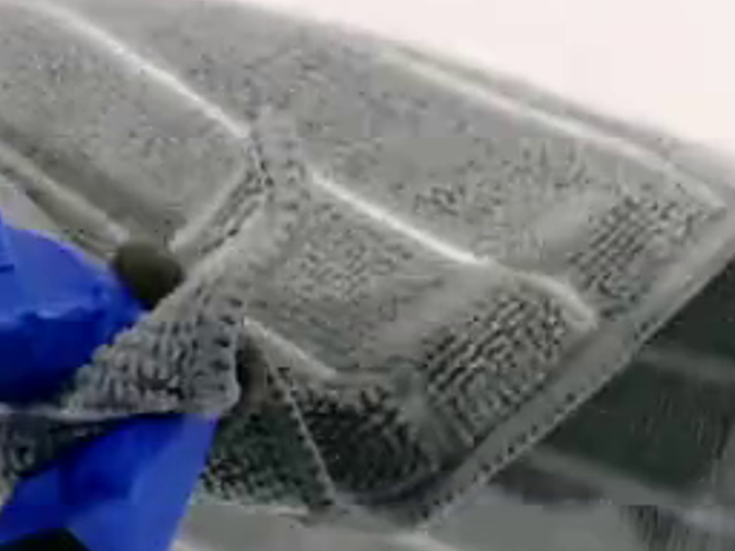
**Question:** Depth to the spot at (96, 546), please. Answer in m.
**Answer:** 0.103 m

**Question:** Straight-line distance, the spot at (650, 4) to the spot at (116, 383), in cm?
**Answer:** 12.4 cm

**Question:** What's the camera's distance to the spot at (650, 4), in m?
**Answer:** 0.209 m

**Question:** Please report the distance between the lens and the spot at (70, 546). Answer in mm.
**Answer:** 100 mm

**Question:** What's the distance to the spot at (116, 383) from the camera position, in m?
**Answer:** 0.122 m

